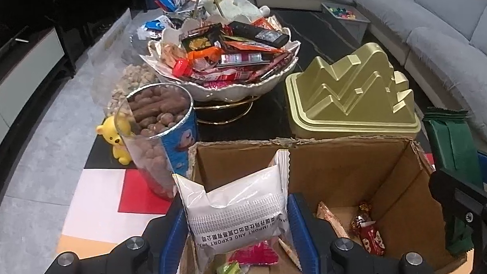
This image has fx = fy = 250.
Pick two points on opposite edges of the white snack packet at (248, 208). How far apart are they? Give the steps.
Physical size ≈ 4.4 cm
Opposite edges: (188, 223), (287, 199)
Size in the image = sqrt((287 - 188)^2 + (223 - 199)^2) = 102 px
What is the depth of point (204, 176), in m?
0.241
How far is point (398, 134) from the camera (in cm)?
29.3
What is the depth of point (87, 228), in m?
0.305
